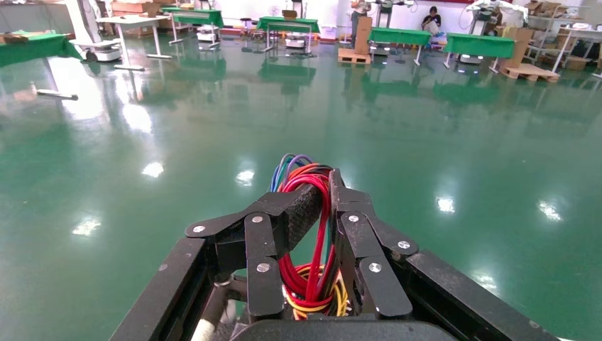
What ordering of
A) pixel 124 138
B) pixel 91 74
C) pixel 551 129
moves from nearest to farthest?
pixel 124 138 → pixel 551 129 → pixel 91 74

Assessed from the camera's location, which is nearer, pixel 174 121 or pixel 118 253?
pixel 118 253

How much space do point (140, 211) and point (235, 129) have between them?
1406 mm

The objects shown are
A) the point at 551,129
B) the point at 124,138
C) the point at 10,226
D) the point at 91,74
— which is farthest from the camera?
the point at 91,74

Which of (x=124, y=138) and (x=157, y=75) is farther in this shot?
(x=157, y=75)

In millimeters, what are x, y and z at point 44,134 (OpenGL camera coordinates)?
(-2352, 355, -2781)

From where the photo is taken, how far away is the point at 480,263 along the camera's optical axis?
1.811 metres

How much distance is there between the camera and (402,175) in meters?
2.631

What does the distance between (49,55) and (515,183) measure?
4611 mm

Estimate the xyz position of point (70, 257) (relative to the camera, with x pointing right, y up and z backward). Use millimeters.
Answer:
(-1227, -441, -1615)

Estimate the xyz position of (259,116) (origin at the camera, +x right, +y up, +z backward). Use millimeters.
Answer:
(-496, 648, -3489)

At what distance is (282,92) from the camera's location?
4.265 m

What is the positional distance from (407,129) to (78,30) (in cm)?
532.2

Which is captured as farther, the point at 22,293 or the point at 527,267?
the point at 527,267

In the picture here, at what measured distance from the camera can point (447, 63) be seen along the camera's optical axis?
21.535ft

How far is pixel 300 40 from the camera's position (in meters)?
6.967

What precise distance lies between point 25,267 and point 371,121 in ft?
10.520

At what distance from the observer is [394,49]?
7.142 meters

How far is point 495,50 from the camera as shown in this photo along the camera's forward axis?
20.665 ft

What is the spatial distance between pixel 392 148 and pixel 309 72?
2755 millimetres

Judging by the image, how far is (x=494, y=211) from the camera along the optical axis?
2260 millimetres

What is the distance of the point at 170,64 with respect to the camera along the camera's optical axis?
512.2cm

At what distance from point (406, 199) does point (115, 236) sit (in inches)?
77.08
